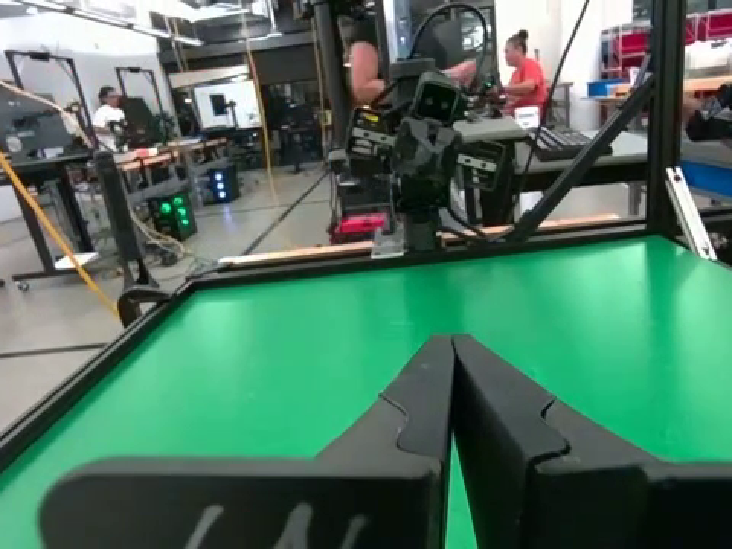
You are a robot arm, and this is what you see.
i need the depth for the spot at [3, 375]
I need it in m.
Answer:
Roughly 2.48 m.
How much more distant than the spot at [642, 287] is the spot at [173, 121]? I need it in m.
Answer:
It's 4.25 m farther away.
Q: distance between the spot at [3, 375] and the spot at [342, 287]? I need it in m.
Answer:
2.50 m or so.
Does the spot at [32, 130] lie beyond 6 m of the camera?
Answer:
No.
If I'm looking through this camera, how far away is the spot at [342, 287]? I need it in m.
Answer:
The camera is 0.69 m from the spot at [342, 287].
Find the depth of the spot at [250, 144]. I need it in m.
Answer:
It's roughly 4.88 m from the lens.
